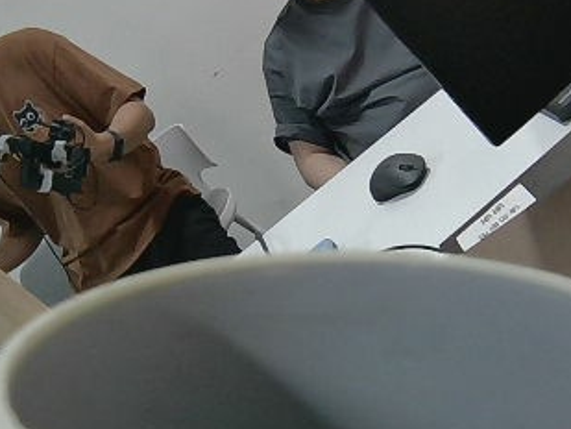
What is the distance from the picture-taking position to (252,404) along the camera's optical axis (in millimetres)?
141

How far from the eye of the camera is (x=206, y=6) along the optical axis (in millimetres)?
2645

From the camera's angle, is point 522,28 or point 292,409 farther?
point 522,28

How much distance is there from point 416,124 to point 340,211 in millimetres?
182

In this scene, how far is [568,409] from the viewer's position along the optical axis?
0.12m

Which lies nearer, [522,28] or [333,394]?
[333,394]

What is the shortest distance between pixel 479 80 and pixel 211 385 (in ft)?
2.08

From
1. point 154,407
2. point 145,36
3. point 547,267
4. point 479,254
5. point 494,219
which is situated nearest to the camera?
point 154,407

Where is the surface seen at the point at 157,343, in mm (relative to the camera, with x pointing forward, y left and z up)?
(129, 19, -20)

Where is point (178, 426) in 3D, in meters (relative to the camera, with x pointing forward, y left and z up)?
(0.134, 0.017, -0.034)

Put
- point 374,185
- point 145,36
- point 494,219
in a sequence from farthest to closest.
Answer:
1. point 145,36
2. point 374,185
3. point 494,219

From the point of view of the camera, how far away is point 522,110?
744mm

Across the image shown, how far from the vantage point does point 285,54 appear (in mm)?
1797

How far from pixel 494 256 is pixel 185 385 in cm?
58.8

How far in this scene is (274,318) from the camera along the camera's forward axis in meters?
0.14

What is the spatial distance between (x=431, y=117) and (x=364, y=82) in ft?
1.25

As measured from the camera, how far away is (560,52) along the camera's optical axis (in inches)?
28.81

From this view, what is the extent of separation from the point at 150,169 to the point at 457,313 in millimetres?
1884

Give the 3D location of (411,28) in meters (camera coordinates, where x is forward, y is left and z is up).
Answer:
(0.703, -0.102, 0.151)

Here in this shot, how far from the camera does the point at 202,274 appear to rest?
0.13 m

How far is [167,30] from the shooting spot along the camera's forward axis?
268.8cm

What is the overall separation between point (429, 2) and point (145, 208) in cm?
133.1

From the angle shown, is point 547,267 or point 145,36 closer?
point 547,267
